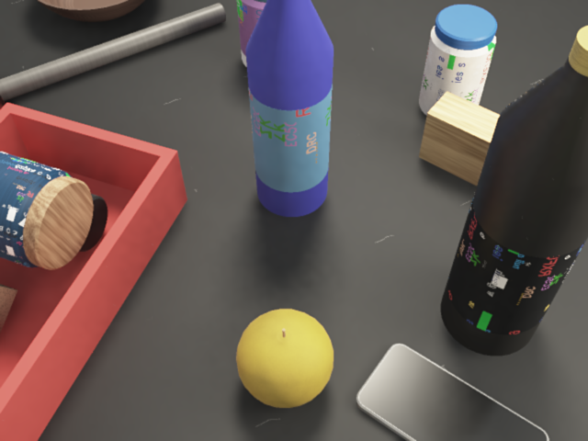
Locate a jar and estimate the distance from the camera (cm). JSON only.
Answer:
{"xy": [41, 213], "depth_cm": 54.7}

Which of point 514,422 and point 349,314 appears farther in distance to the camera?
point 349,314

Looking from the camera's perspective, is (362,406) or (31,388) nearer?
(31,388)

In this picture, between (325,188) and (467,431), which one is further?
(325,188)

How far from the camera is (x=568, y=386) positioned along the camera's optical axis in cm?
59.0

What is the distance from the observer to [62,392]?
584mm

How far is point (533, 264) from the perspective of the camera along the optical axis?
0.494 meters

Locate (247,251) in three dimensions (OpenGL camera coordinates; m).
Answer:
(-0.047, -0.031, -0.683)

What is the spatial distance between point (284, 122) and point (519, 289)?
24.4 centimetres

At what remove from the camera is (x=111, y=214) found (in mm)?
710

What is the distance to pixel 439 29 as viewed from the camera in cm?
70.9

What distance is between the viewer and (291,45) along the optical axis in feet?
1.803

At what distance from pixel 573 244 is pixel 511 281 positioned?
2.22 inches

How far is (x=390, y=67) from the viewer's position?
2.808 ft

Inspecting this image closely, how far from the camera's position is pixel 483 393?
57.9 cm

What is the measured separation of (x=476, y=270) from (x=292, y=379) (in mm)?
169

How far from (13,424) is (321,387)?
24.2cm

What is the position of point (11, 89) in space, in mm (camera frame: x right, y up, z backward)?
(-338, 157, -810)
